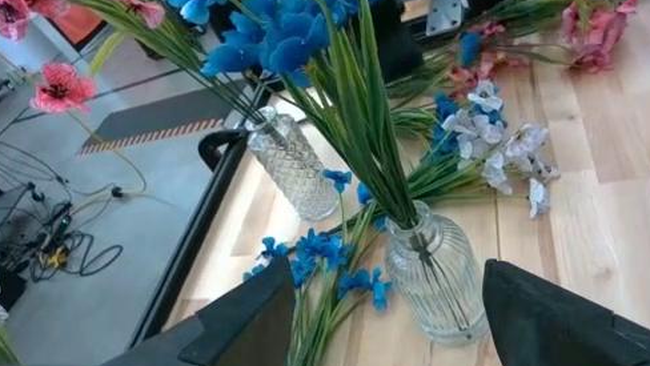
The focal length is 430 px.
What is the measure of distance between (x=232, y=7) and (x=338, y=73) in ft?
0.184

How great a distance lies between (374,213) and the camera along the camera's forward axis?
0.445 m

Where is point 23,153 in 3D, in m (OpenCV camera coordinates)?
(-2.544, -0.244, 3.790)

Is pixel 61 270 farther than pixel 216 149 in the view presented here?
Yes

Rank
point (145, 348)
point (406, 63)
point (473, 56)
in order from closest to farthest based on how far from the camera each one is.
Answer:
point (145, 348), point (406, 63), point (473, 56)

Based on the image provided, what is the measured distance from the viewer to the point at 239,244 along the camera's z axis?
1.731 ft

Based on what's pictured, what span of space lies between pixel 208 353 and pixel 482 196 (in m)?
0.386

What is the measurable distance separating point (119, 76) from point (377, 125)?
4.628m

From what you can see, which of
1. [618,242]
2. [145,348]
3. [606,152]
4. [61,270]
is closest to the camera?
[145,348]

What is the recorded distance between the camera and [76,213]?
2803mm

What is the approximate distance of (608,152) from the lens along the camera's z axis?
38.4cm

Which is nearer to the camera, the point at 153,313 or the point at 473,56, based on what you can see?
the point at 153,313

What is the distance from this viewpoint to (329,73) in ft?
0.678

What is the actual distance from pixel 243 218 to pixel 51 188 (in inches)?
124.73

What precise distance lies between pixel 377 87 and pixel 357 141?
1.16 inches

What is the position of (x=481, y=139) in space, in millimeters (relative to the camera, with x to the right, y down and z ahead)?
(150, -42, 406)

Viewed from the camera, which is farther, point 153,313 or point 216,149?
point 216,149

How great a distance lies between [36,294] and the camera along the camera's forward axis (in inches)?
92.95

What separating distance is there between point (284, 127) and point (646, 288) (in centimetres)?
33.0

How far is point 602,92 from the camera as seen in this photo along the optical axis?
1.425 ft

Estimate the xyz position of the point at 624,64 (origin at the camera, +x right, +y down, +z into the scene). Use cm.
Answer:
(32.2, -12.8, 44.7)

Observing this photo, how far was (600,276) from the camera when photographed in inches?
12.30

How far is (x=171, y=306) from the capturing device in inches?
19.72
